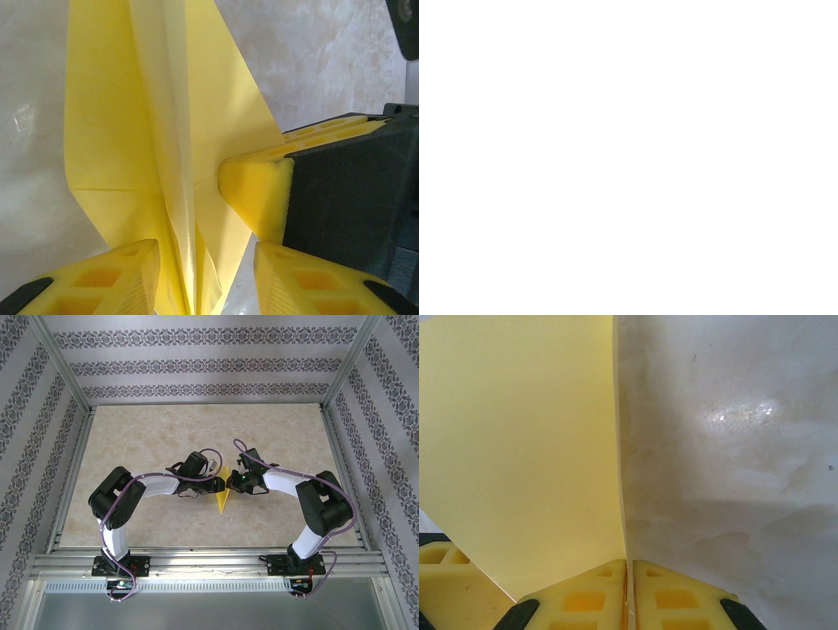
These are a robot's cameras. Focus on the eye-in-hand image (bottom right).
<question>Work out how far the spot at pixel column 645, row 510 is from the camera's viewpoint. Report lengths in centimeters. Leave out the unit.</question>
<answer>10.5</answer>
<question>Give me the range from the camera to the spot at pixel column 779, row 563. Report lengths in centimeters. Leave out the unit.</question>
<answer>8.1</answer>
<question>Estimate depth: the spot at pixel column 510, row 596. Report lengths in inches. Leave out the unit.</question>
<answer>4.5</answer>
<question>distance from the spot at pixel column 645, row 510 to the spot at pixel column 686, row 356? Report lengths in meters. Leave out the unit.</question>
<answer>0.058</answer>
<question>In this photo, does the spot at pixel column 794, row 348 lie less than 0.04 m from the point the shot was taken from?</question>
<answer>No.</answer>
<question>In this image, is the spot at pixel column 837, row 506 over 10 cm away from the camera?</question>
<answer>No.</answer>
